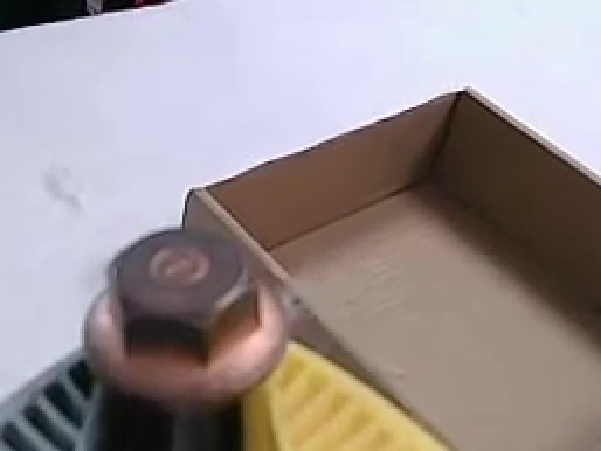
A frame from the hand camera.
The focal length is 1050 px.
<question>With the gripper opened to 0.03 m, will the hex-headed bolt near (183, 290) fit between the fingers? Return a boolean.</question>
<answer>true</answer>
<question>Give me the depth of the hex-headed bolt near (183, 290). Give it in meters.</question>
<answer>It's about 0.112 m away.</answer>
